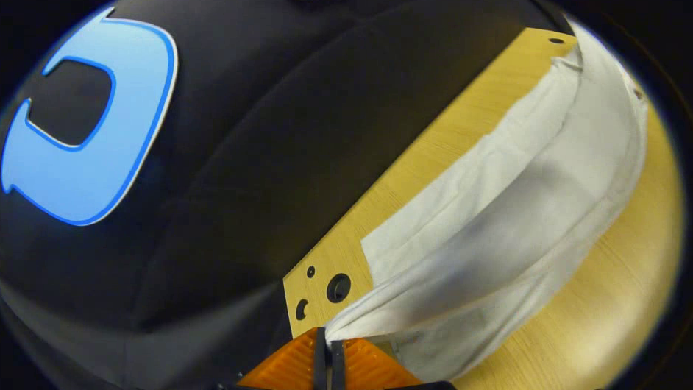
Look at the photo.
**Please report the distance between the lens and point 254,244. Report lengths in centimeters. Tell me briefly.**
From the lens, point 254,244 is about 35.8 cm away.

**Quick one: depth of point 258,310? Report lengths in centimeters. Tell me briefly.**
Along the camera's viewing axis, point 258,310 is 43.9 cm out.

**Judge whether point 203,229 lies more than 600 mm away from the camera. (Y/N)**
N

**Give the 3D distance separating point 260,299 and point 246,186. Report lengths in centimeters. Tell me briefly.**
The real-world distance between point 260,299 and point 246,186 is approximately 32.3 cm.

